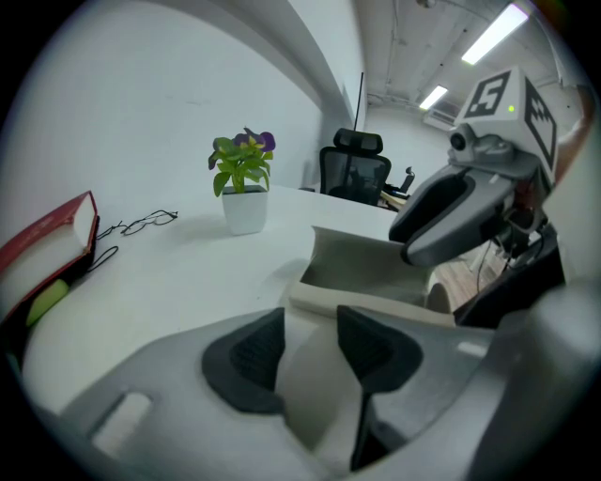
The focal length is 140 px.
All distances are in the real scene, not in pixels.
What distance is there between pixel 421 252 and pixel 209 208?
1.252 feet

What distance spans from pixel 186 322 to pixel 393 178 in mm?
4484

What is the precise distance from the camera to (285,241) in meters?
0.210

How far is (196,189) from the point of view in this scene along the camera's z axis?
350 mm

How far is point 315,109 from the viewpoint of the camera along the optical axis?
0.804 meters

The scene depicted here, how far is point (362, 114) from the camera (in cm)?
240.8

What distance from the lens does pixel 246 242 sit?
196 millimetres

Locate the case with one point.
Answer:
(366, 271)

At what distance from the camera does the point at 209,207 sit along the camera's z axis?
11.81 inches

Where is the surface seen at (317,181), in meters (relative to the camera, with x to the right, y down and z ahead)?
(0.124, -0.561, 1.321)

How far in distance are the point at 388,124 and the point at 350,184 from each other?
385.7cm

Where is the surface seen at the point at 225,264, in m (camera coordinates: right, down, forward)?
(-0.094, 0.030, 0.154)

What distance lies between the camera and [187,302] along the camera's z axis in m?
0.103

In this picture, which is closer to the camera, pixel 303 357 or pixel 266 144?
pixel 303 357

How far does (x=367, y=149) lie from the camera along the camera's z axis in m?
0.831

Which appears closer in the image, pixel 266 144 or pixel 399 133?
pixel 266 144

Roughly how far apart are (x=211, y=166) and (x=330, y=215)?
251mm

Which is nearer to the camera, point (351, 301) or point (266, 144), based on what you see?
point (351, 301)
